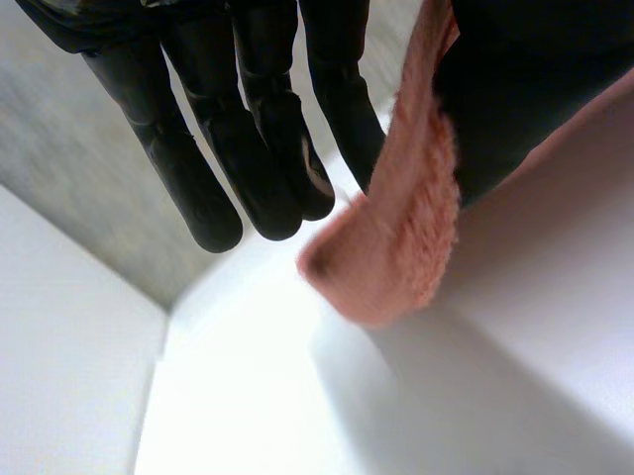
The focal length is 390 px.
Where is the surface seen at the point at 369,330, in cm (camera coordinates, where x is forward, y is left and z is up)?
(28.0, -3.7, -6.4)

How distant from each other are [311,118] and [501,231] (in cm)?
46.6

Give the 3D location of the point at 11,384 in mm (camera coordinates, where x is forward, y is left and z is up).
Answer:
(337, 268, -126)

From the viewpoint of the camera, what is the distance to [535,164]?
28.5 cm

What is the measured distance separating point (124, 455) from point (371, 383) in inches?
11.02

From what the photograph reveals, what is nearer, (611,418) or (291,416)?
(611,418)

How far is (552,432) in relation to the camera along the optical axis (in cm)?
16.0

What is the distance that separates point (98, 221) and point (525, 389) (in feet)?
2.09

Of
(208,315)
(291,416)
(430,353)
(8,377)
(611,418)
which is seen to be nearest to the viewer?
(611,418)

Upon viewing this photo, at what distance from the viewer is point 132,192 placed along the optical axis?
62.0 cm

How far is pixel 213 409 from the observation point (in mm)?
344

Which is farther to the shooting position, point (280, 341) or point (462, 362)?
point (280, 341)

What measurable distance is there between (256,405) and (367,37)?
0.59 meters

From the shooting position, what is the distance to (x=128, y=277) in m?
0.66

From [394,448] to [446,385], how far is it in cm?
4.3

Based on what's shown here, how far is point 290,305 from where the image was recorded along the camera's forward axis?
386 mm

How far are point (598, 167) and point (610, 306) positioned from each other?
0.351 ft

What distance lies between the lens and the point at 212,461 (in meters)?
0.29

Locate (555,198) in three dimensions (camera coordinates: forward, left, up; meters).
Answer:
(0.250, -0.153, 0.028)

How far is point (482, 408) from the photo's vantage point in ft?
0.61

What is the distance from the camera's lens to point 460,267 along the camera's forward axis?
0.858 feet

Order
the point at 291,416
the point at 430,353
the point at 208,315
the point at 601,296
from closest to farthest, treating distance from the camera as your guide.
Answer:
the point at 601,296, the point at 430,353, the point at 291,416, the point at 208,315
